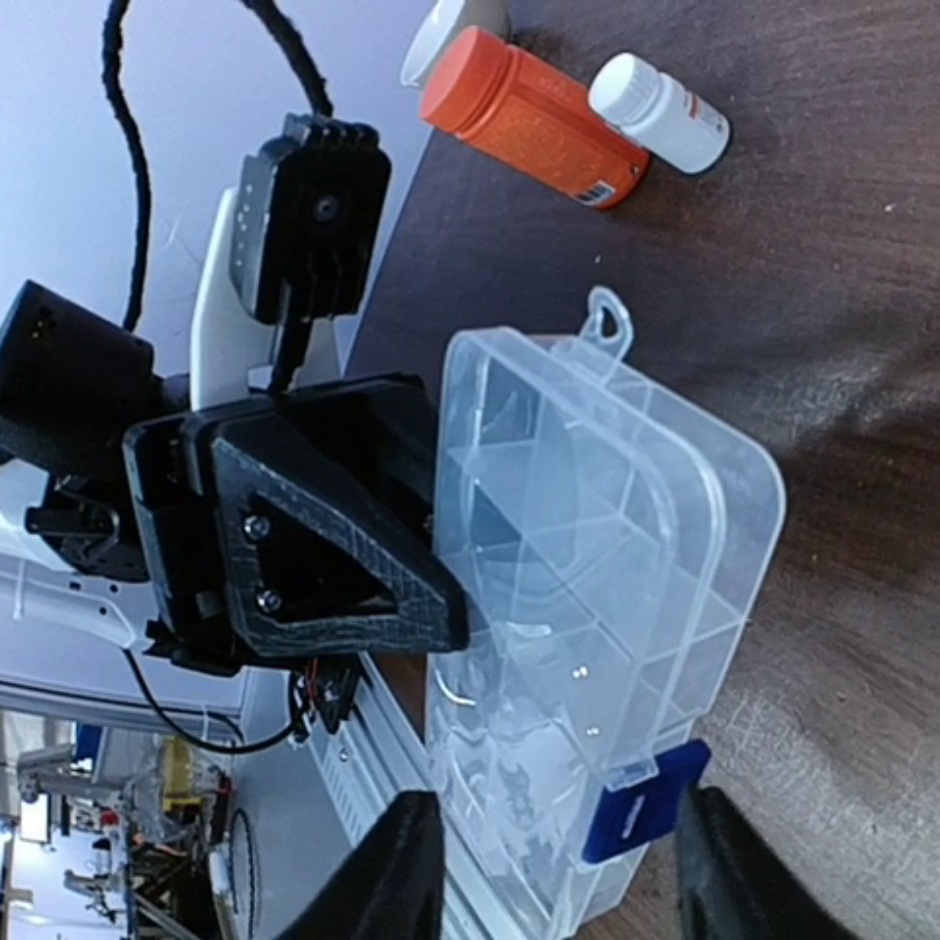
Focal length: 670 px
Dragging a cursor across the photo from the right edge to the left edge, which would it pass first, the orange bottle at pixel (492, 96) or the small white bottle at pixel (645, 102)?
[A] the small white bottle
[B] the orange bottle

[A]

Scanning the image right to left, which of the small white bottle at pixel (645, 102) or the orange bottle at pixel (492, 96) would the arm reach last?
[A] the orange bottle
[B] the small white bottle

[A]

